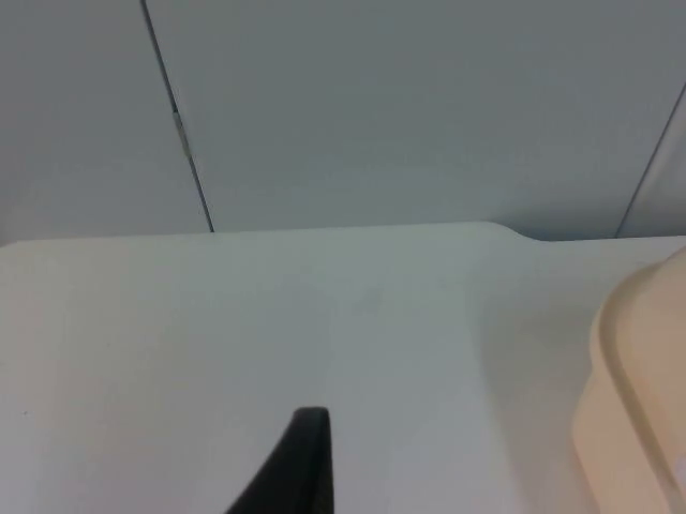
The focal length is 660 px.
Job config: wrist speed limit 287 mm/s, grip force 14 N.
how far between pixel column 644, row 212 and pixel column 45, row 474
=> About 0.575 meters.
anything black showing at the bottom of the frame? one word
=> Yes
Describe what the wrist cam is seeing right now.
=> A mostly bare, pale surface sits in front of a grey panelled background with thin dark seam lines. A beige rounded object is cut off at the right edge, and a black pointed part, likely a gripper finger, pokes in from the bottom.
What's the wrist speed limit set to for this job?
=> The wrist speed limit is 287 mm/s.
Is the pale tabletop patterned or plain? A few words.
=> Plain and smooth
Estimate the true distance between the point @ column 631, row 396 and pixel column 160, row 363.
=> Looks like 0.361 meters.
Which is at less depth: pixel column 418, row 155 or pixel column 627, row 293?
=> That would be pixel column 627, row 293.
